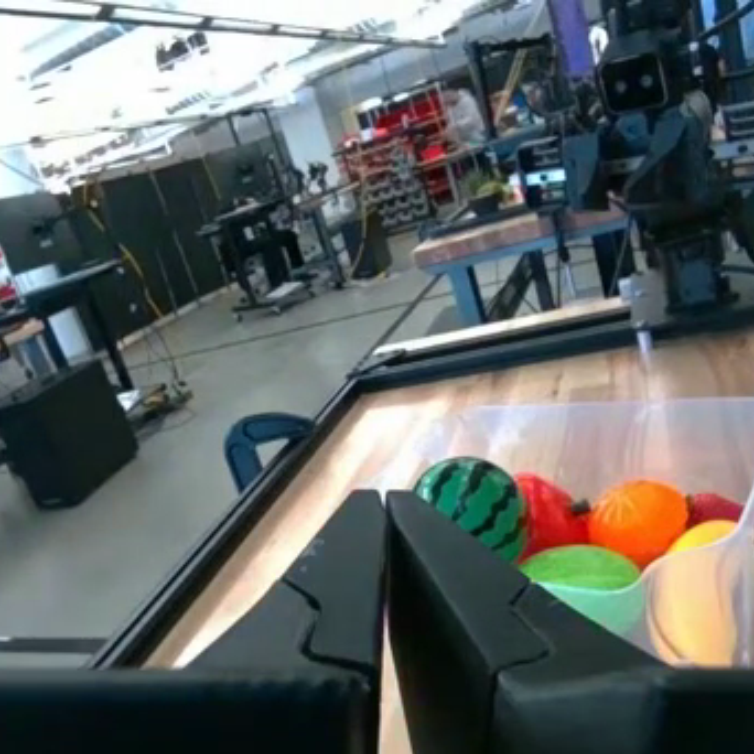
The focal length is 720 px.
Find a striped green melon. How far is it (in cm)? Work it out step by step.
Position in the image: (464, 486)
Endpoints: (437, 465), (524, 530)
Span in pixels = √((524 − 437)² + (530 − 465)²) = 109 px
Real span ≈ 5.2 cm
Distance = focal length × real span ÷ span in pixels = 720 × 5.2 ÷ 109 = 34.3 cm
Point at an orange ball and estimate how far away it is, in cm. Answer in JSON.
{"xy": [640, 510], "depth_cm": 35.3}
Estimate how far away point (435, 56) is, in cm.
516.6
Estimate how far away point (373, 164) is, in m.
5.017
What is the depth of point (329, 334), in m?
4.373
